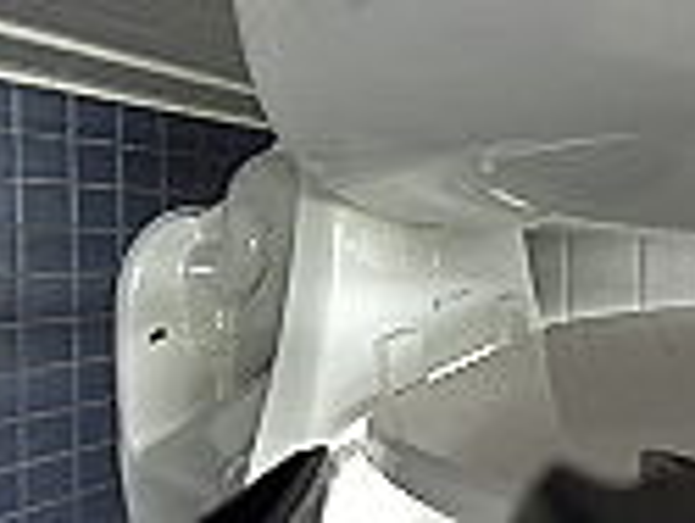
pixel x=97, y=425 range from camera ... 62.7 centimetres
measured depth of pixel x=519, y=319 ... 43.5 centimetres
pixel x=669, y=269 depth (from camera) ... 52.4 centimetres
